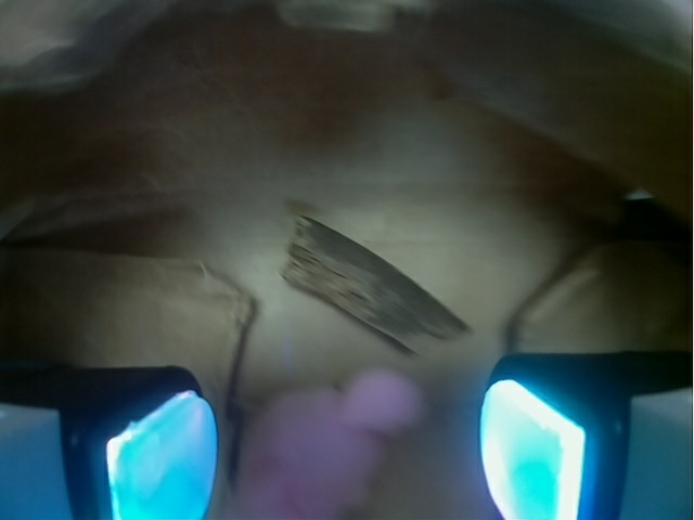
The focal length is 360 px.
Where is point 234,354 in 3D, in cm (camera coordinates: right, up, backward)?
(-3.2, -3.0, -12.0)

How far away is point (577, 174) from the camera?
0.121 m

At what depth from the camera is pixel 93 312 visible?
121mm

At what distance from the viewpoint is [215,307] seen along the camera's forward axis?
0.120 metres

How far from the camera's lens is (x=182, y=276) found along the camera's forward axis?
0.117m

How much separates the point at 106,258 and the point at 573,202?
0.548 feet

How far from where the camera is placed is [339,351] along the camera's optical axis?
0.417 ft

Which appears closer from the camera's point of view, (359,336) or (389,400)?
(389,400)

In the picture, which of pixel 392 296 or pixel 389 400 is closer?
pixel 389 400

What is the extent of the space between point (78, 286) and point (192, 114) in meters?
0.073

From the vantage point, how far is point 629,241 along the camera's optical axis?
12.3 cm

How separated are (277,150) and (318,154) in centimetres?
1.3

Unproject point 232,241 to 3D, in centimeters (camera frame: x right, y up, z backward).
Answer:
(-3.4, 0.8, -12.5)

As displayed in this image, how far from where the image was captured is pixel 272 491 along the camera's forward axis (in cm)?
9.1

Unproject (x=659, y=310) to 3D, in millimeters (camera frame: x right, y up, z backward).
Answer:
(120, -17, -119)

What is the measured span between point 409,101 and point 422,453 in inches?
4.66

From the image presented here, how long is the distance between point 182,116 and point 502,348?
132 millimetres

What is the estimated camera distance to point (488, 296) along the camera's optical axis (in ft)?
0.426

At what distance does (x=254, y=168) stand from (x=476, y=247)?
0.083 metres

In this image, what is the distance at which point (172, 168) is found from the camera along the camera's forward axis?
11.3 cm

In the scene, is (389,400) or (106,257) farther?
(106,257)
